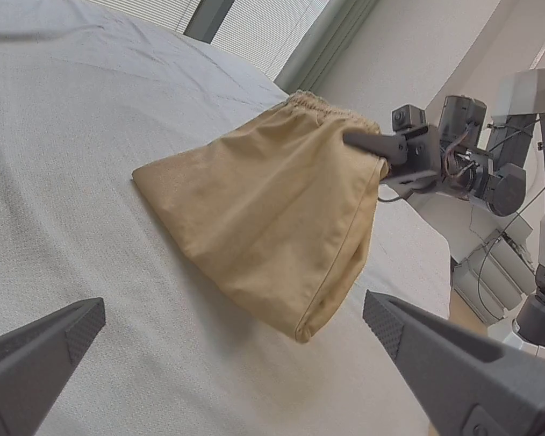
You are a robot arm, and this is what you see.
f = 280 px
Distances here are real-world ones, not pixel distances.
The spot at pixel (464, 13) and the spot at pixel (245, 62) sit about 161.1 centimetres from each other.
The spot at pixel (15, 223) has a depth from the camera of 17.5 centimetres.
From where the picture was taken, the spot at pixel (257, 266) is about 24.3 centimetres away.
